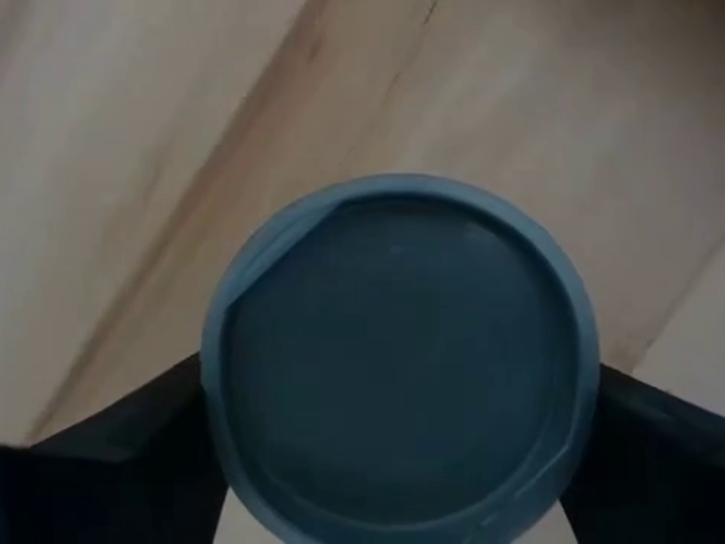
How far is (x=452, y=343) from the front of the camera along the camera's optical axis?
90 millimetres

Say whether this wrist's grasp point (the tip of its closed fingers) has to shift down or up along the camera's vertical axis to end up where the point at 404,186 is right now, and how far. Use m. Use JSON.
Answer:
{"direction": "up", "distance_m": 0.035}

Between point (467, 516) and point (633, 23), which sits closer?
point (467, 516)

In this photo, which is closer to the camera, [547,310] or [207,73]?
[547,310]

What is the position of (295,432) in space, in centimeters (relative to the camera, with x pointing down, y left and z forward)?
(3.0, 1.3, 9.0)

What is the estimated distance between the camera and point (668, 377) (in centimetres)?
16.0

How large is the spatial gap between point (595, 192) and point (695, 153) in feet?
0.110

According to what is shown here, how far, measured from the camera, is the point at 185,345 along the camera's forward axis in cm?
15.0

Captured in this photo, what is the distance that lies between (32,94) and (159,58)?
0.131ft

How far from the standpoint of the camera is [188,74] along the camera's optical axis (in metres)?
0.146

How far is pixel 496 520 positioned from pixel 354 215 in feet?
0.194

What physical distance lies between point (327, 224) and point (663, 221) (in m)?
0.123

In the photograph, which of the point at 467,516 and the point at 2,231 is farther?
the point at 2,231

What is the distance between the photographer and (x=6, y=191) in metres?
0.144

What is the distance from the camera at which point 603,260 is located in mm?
156

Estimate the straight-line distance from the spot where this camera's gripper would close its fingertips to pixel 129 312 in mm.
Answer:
88

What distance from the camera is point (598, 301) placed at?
0.157 metres

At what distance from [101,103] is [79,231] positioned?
4.0 cm

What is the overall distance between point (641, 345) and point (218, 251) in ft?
0.450

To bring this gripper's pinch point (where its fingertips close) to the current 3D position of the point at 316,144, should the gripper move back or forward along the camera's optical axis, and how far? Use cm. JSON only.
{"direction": "forward", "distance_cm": 3.9}

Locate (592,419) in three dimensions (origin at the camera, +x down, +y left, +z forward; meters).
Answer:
(0.024, -0.038, 0.081)

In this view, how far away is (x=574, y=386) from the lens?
8.4cm

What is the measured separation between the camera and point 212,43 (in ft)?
0.478

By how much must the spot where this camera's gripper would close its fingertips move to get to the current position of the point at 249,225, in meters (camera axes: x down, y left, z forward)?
(-0.034, 0.041, 0.040)

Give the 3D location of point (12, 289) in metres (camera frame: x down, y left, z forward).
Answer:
(0.005, 0.108, 0.146)
